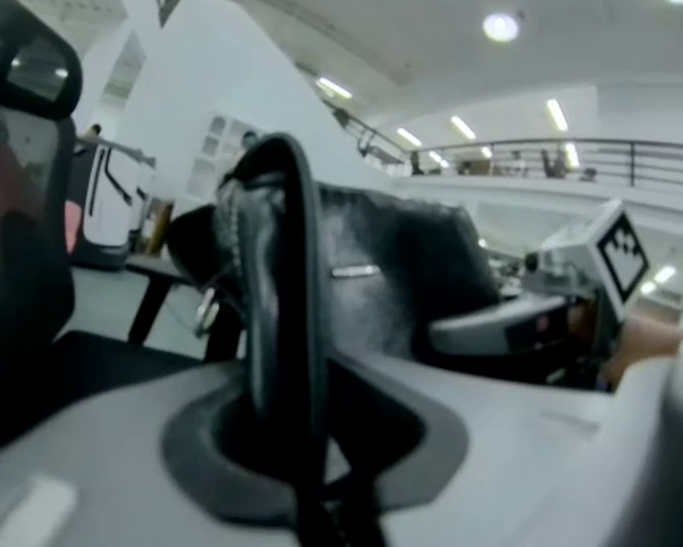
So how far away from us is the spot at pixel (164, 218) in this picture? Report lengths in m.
2.09 metres

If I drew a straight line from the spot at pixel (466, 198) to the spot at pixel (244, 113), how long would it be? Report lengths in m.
4.28 metres

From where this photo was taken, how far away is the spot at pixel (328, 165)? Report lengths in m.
3.42 metres

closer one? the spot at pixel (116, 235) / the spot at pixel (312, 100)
the spot at pixel (116, 235)

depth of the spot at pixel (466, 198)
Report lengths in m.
4.42 metres

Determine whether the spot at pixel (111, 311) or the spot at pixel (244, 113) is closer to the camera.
the spot at pixel (111, 311)

